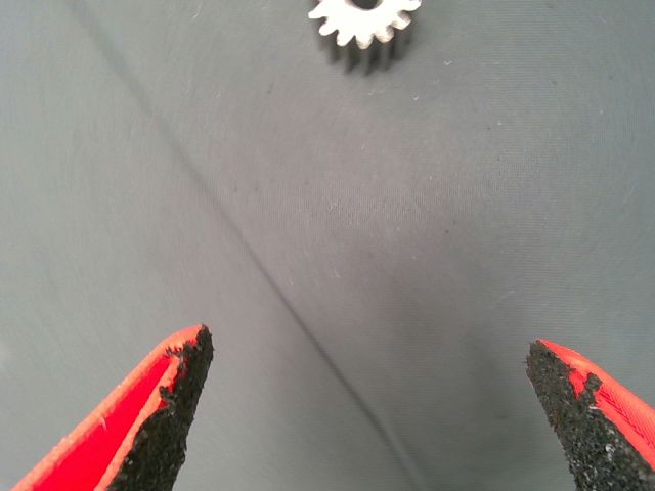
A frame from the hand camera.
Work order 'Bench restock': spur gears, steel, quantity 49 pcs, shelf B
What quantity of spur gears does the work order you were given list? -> The work order lists 49 pcs of spur gears.
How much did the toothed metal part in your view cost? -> Can't tell from the photo
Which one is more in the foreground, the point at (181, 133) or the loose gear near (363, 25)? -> the loose gear near (363, 25)
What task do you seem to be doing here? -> I seem to be reaching with my open gripper to pick up a small metal gear.
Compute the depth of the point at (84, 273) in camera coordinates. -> 18.1cm
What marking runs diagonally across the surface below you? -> A long, dark line or crease
